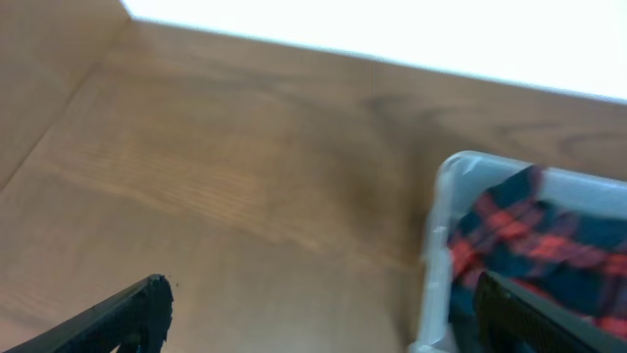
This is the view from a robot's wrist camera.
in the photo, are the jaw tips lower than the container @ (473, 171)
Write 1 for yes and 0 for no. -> 1.
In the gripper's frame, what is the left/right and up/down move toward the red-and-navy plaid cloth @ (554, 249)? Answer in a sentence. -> You'd move 0.241 meters right and 0.133 meters down.
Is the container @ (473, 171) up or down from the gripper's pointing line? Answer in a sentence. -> The gripper should go down.
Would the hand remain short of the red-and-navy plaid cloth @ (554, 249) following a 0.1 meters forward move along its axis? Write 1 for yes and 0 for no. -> 1
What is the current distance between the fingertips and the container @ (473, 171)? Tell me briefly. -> My estimate: 0.283 meters.
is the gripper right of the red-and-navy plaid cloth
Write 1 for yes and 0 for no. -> 0
